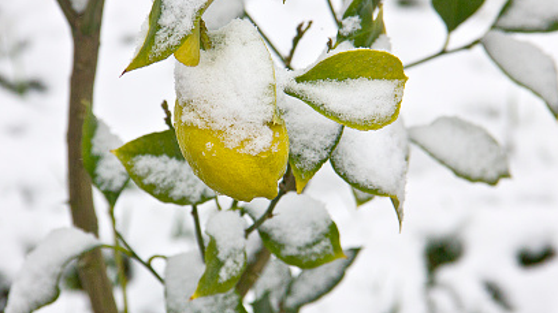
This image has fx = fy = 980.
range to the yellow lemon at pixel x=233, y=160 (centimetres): 54.4
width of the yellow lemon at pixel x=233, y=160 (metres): 0.061
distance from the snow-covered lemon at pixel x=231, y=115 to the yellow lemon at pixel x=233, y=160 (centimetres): 2.6
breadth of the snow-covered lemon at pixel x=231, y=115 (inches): 2.2
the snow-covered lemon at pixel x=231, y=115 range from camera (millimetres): 535
